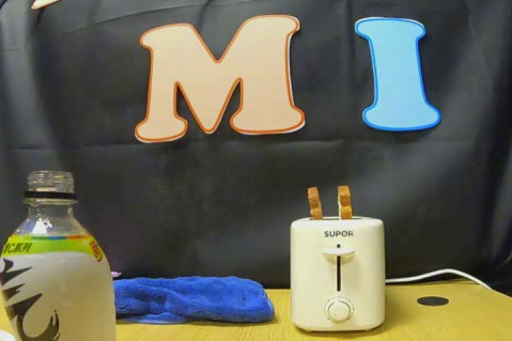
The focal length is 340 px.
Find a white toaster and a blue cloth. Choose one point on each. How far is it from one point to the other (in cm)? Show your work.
White toaster: at (336, 244), depth ≈ 50.9 cm
Blue cloth: at (156, 299), depth ≈ 56.0 cm
Gap in the image plane ≈ 34.3 cm
Depth gap = 56.0 − 50.9 = 5.1 cm
Distance = √(gap in the image plane² + depth gap²) = √(34.3² + 5.1²) = 34.7 cm
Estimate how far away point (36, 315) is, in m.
0.13
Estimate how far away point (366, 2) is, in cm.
89.5
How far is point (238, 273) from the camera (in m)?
0.85
